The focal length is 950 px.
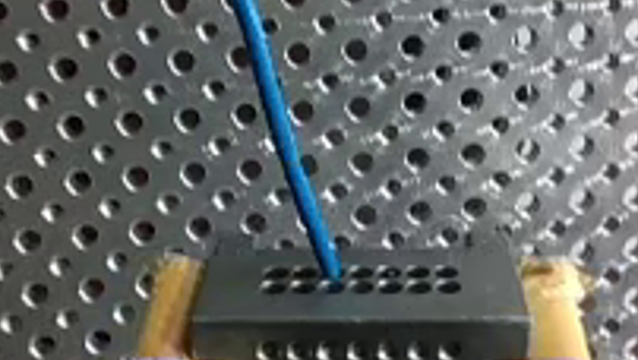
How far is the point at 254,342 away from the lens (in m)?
0.10

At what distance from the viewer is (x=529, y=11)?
0.32 m

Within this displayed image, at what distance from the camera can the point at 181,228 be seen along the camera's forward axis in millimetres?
331

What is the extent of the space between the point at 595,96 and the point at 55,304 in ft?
0.66

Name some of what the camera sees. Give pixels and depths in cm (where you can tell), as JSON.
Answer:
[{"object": "blue cable", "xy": [238, 1]}, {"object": "black connector", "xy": [358, 279], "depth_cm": 10.9}]

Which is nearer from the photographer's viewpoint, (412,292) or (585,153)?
(412,292)

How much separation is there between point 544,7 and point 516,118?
0.126ft

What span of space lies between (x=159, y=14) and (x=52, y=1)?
36 mm

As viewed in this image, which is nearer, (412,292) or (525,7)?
(412,292)

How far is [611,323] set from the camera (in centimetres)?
34.8

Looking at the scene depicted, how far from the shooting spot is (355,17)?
12.36 inches

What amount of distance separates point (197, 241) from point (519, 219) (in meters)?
0.11

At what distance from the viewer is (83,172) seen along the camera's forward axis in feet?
1.07

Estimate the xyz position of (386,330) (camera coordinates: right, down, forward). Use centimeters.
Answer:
(0.7, 1.6, 10.3)

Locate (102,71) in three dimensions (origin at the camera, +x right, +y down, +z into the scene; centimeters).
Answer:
(-7.2, -3.6, 31.7)

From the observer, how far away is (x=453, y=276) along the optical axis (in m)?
0.11

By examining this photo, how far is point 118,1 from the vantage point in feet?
1.03
